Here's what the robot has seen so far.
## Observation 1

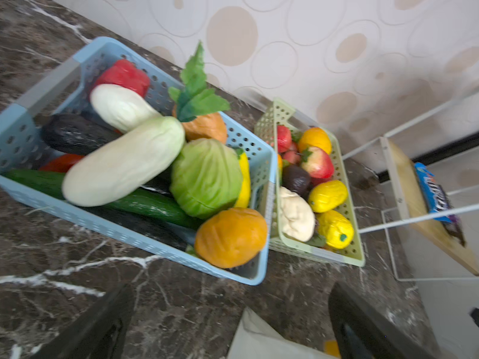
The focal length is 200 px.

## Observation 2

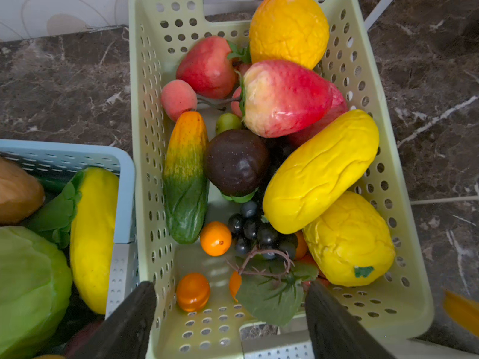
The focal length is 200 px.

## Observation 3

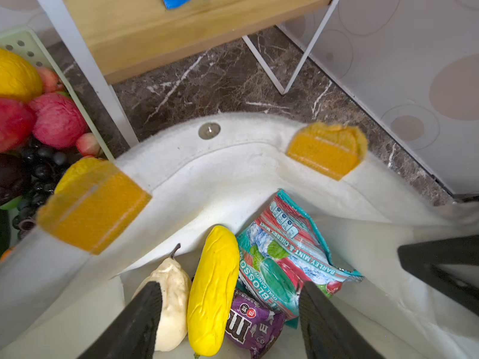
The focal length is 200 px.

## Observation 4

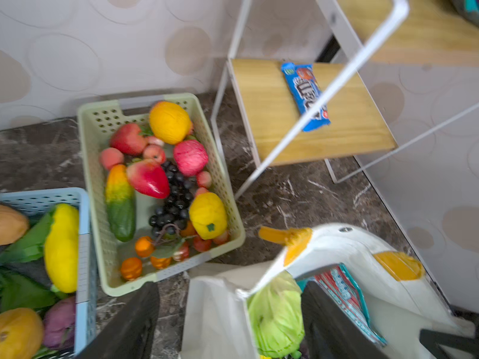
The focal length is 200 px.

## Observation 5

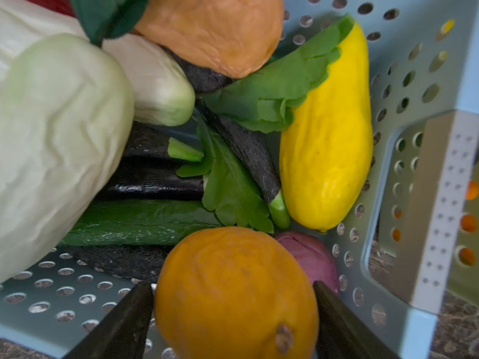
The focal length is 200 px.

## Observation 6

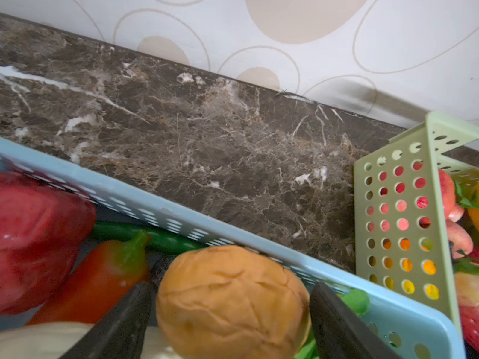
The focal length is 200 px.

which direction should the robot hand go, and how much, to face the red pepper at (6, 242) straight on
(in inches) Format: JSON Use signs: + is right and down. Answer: {"right_in": -3.3, "down_in": -1.3}
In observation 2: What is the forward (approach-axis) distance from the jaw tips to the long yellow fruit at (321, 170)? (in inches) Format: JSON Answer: {"answer_in": 2.9}
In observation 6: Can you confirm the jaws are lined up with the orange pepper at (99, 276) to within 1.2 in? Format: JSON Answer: {"answer": false}
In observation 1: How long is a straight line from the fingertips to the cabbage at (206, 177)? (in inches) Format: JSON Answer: {"answer_in": 5.6}
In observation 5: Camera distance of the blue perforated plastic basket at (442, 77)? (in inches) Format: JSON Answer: {"answer_in": 3.6}
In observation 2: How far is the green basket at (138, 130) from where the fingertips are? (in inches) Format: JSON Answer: {"answer_in": 5.0}
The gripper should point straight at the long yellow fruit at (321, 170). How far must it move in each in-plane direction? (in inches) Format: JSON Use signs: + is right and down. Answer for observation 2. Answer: {"right_in": 2.8, "down_in": -1.0}
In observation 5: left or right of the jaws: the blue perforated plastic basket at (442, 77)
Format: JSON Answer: {"answer": "right"}
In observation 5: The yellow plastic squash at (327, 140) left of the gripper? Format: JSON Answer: {"answer": false}
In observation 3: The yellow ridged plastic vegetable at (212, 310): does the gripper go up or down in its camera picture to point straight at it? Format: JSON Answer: {"answer": "down"}
